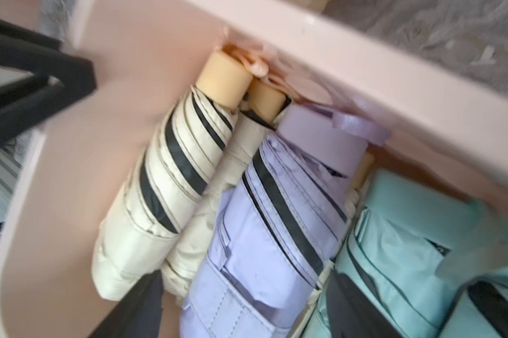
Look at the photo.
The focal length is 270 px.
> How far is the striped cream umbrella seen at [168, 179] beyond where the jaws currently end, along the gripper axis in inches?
around 2.4 inches
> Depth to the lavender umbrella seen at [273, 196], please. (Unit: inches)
around 5.4 inches
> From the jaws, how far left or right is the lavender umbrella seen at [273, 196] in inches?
0.5 inches to the right
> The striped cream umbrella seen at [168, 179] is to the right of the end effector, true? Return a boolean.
false
